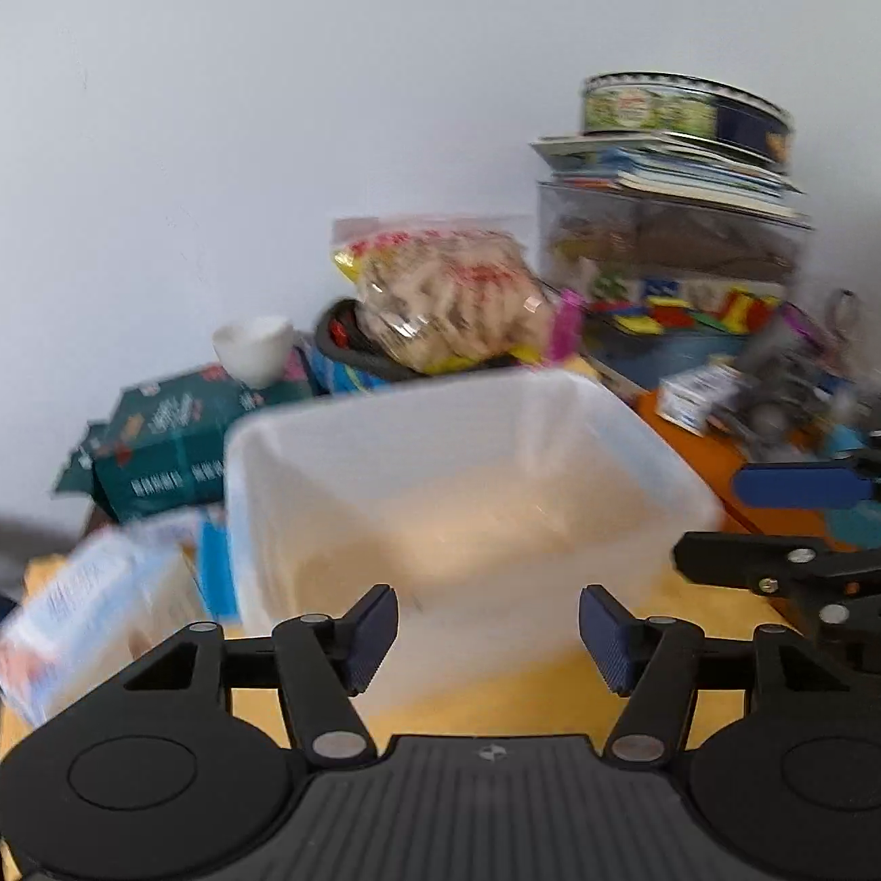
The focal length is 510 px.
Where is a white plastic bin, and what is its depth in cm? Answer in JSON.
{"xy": [421, 434], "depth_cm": 36.3}
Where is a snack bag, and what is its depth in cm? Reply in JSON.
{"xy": [448, 299], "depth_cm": 50.7}
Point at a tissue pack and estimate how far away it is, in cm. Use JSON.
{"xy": [89, 610], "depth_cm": 23.4}
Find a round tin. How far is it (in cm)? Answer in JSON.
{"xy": [685, 112], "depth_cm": 36.1}
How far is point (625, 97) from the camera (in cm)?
38.4
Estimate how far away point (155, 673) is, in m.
0.070
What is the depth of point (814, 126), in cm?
44.8
